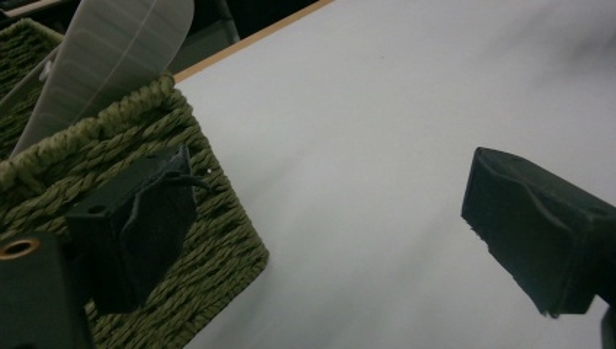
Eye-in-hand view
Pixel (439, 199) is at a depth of 0.199m.
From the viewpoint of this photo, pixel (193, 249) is 0.147m away.
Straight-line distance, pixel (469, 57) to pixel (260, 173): 0.243m.
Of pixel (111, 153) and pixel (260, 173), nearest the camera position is pixel (111, 153).
